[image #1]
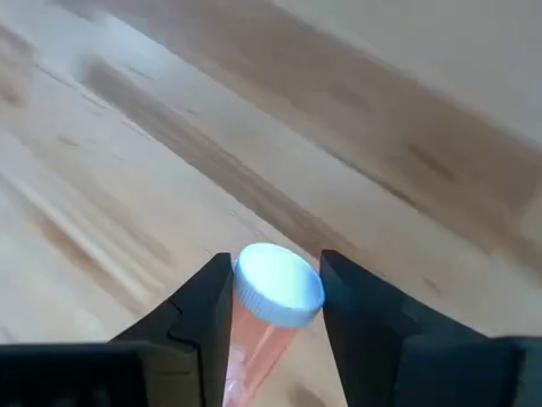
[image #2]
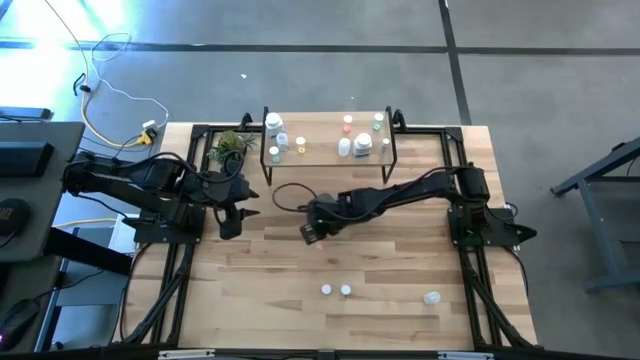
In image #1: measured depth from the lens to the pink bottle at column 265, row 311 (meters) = 0.092
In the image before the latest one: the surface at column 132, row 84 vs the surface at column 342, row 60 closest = surface at column 342, row 60
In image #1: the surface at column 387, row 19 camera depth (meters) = 0.154
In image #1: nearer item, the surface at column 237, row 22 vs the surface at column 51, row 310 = surface at column 237, row 22
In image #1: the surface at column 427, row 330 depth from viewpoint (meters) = 0.063
